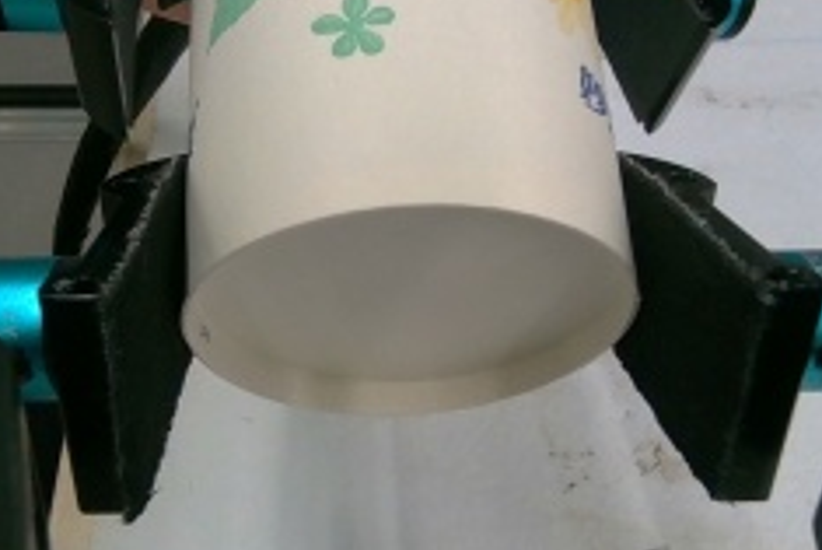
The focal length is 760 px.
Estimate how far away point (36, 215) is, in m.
1.224
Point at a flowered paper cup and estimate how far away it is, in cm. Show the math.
Position in the image: (414, 264)
Opposite edges: (197, 124), (606, 124)
Span in pixels = 606 - 197 = 409 px
True span ~ 4.7 cm
Distance = focal length * true span / span in pixels = 760 * 4.7 / 409 = 8.7 cm
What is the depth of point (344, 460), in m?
0.237
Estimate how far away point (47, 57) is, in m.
1.547
